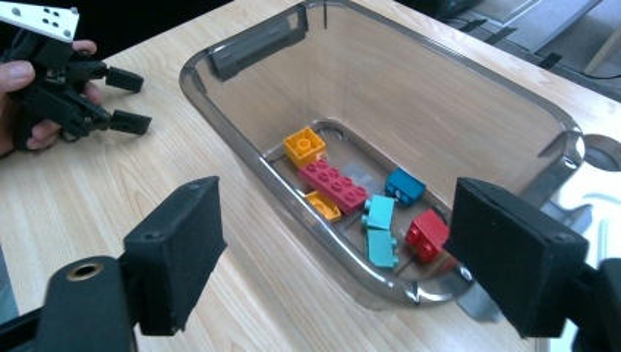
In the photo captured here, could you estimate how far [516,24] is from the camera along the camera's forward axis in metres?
1.518

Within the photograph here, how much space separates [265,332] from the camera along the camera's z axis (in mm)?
248

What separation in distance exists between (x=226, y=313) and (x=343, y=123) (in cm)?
22.5

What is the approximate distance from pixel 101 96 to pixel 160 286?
0.452m

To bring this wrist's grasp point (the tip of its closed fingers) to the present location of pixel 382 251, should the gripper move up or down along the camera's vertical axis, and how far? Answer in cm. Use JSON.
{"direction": "down", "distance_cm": 5.4}

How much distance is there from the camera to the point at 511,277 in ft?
0.240

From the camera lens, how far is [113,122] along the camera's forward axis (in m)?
0.341

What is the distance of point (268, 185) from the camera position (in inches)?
6.74

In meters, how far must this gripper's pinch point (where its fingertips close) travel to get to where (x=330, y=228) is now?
0.044

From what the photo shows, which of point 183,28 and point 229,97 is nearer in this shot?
point 229,97

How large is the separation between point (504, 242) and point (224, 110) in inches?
9.81

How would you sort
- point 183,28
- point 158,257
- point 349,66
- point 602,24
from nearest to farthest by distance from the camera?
1. point 158,257
2. point 349,66
3. point 183,28
4. point 602,24

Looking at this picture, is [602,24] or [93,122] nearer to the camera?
[93,122]

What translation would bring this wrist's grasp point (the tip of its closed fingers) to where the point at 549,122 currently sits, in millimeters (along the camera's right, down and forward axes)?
(134, -38, 75)

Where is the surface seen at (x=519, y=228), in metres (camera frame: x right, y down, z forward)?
(0.047, 0.012, 0.070)

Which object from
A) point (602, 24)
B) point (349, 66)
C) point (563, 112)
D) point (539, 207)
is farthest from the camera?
point (602, 24)

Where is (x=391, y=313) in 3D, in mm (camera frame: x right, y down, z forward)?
(65, 108, 249)

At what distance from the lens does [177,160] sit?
352mm

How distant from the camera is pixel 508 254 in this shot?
0.074m

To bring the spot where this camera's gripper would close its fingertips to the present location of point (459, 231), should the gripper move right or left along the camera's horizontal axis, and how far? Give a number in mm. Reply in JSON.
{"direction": "right", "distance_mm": 35}

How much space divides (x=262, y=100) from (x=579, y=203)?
0.305 meters

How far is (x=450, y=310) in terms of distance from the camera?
0.812ft

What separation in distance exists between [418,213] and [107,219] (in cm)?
30.2

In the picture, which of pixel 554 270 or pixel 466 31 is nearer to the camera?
pixel 554 270

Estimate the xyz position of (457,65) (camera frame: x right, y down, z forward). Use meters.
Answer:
(0.104, -0.077, 0.222)

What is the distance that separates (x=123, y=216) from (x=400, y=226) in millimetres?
269

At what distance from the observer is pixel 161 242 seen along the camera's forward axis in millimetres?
63
